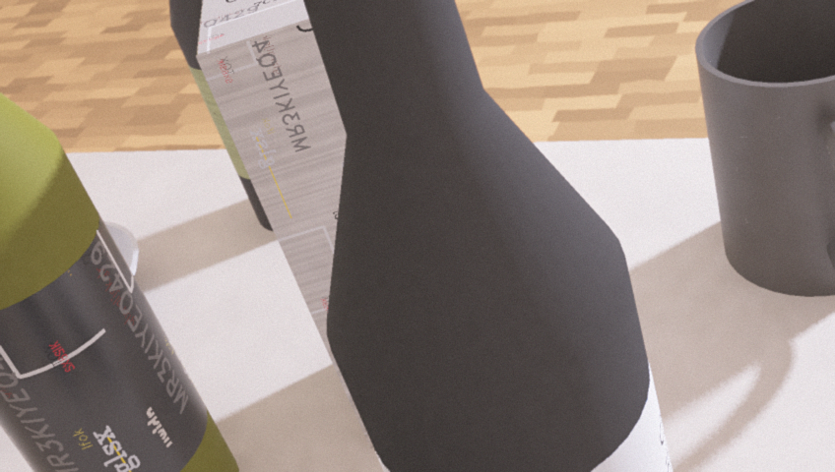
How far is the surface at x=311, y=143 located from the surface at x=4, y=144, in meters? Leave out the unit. 0.108
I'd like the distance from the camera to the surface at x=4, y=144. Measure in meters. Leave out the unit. 0.382
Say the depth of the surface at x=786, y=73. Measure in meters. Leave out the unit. 0.522
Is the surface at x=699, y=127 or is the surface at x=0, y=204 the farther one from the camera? surface at x=699, y=127
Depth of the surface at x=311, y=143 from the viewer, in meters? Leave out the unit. 0.406
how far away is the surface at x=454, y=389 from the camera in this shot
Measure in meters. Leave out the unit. 0.239
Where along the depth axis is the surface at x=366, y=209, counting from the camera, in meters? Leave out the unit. 0.236
